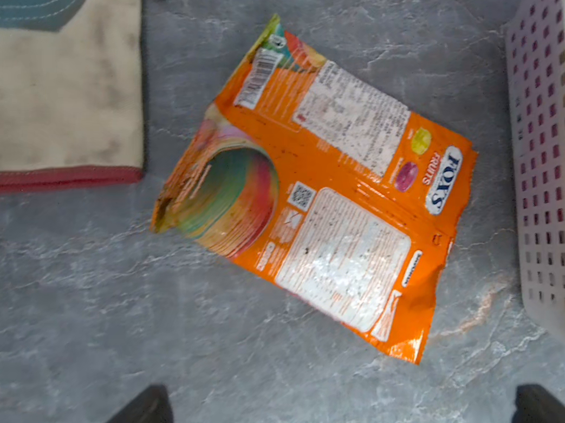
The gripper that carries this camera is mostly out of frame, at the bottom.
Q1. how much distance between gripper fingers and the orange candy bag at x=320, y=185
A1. 12.0 centimeters.

